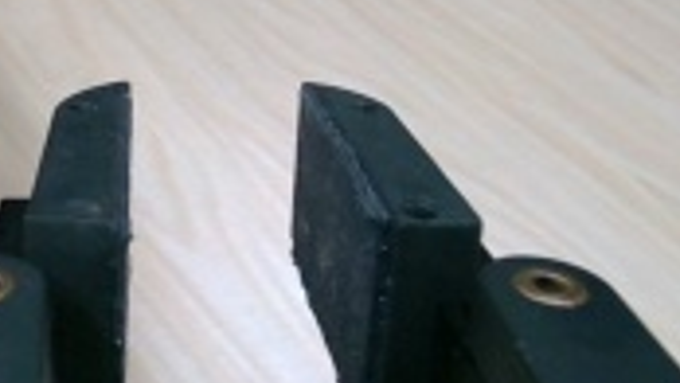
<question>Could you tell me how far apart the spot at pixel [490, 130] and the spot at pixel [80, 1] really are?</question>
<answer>roughly 23.4 cm</answer>
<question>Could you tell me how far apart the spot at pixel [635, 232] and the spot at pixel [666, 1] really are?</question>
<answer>roughly 17.0 cm</answer>
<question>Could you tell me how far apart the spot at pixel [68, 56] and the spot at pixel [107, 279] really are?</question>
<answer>roughly 39.0 cm</answer>
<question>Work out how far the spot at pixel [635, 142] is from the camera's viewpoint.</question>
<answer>Roughly 44.0 cm from the viewpoint.</answer>
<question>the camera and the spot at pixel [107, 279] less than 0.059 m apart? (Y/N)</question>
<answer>N</answer>
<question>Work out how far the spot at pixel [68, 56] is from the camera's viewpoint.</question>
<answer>43.6 cm or so.</answer>
